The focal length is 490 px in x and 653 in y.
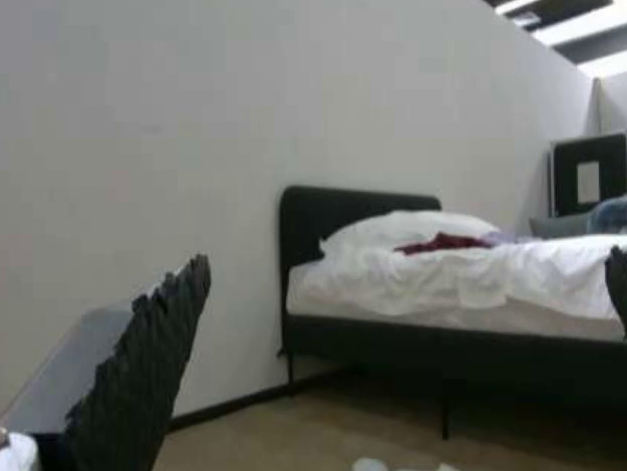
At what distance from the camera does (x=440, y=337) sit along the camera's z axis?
1.885 m

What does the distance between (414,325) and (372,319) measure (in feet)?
0.762

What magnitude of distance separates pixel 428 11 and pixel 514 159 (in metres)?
1.491

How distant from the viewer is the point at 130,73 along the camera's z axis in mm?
2185

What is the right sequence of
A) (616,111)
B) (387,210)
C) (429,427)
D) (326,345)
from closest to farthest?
1. (429,427)
2. (326,345)
3. (387,210)
4. (616,111)

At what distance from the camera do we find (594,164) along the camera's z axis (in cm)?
457.4

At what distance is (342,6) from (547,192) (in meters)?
3.051

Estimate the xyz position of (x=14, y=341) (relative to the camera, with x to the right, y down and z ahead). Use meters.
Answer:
(-1.078, 0.294, 1.883)

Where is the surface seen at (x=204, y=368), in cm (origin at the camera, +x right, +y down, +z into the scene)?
(-51.0, 47.4, 235.6)

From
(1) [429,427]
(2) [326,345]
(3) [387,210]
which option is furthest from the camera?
(3) [387,210]

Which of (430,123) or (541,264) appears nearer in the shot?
(541,264)

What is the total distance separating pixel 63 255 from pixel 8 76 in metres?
0.511

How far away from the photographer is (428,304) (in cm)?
191.6

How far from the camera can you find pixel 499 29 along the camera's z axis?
429.4 centimetres

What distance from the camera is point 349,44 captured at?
9.964 ft

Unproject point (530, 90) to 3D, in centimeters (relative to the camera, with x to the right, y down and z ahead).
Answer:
(215.8, -108.3, 468.8)

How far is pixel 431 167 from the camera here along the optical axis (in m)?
3.560

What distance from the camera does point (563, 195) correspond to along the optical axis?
15.771ft

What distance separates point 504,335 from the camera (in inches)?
65.95

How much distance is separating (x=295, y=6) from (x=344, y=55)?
0.390 m

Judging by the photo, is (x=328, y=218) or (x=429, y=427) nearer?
(x=429, y=427)

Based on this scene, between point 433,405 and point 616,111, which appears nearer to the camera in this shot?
point 433,405

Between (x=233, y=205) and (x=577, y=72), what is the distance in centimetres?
487.3
